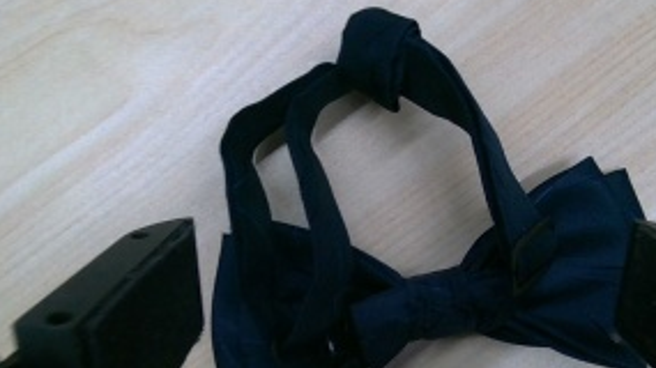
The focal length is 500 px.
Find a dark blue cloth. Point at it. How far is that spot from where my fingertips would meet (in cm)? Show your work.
Where the fingertips would meet: at (417, 277), depth ≈ 11.4 cm
Dark blue cloth: at (318, 313), depth ≈ 11.6 cm
Forward = object depth - fingertip depth = 11.6 - 11.4 = 0.2 cm
Right of the fingertips ≈ -2.3 cm
Down from the fingertips ≈ 0.9 cm
Straight-line distance = √(forward² + right² + down²) = √(0.2² + (-2.3)² + 0.9²) = 2.5 cm
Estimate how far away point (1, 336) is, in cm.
14.2
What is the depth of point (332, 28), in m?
0.140
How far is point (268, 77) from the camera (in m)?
0.141
